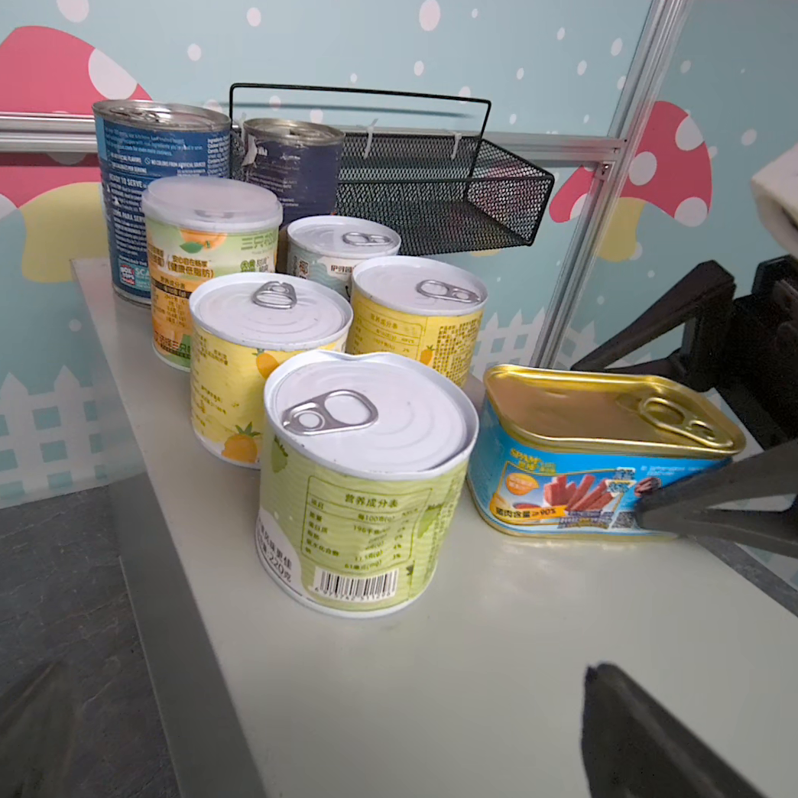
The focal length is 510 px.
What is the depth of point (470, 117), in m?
0.72
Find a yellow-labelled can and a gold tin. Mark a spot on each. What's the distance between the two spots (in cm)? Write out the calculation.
Yellow-labelled can: at (415, 298), depth: about 26.8 cm
Gold tin: at (588, 442), depth: about 19.9 cm
Difference across the image: about 8.5 cm
Depth difference = 26.8 - 19.9 = 6.9 cm
Total distance = sqrt(difference across the image^2 + depth difference^2) = sqrt(8.5^2 + 6.9^2) = 10.9 cm
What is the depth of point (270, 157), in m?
0.35
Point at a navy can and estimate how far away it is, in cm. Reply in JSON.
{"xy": [155, 139], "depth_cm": 30.2}
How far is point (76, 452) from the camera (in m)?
0.71
